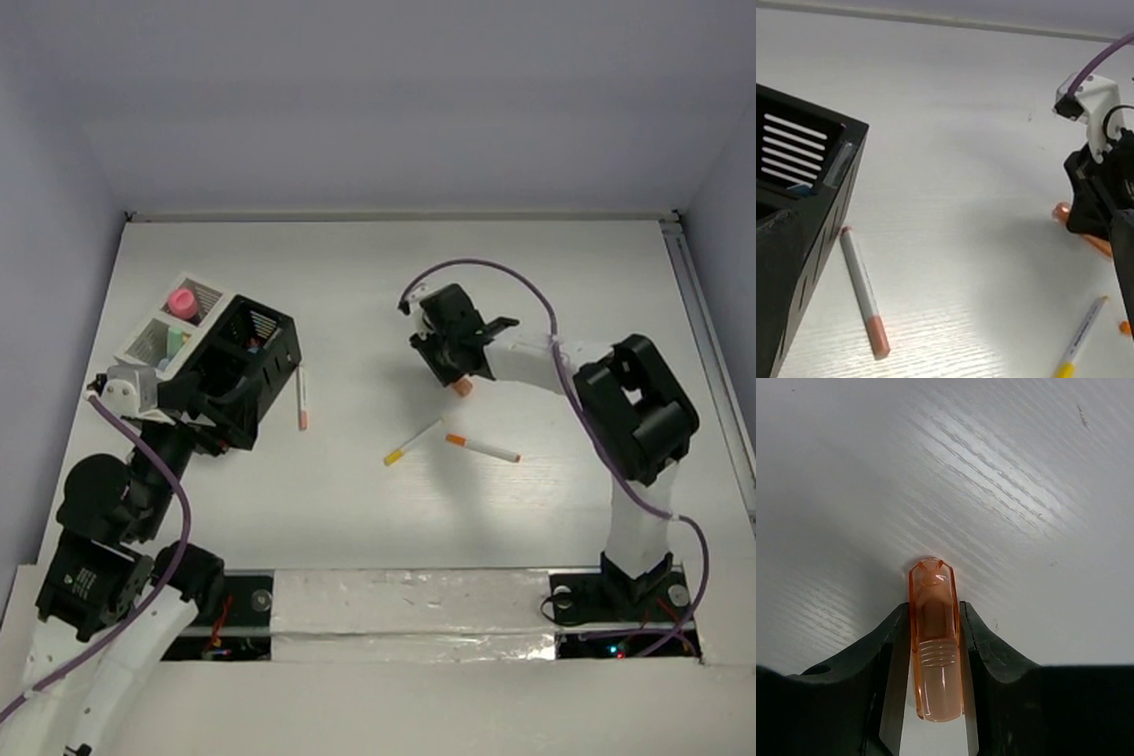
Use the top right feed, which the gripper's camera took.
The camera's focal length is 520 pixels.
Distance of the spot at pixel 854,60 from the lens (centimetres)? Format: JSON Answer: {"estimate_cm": 64.9}
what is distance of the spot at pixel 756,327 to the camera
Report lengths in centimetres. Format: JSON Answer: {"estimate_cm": 12.3}
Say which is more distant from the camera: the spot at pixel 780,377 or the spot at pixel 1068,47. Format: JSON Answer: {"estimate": "spot at pixel 1068,47"}
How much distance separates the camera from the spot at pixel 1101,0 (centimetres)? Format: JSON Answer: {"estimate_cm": 85.1}
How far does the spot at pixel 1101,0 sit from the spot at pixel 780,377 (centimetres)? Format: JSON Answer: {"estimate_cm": 75.2}
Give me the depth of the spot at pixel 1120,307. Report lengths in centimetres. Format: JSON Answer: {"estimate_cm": 52.7}
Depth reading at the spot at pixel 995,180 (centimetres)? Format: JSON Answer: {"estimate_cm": 58.7}
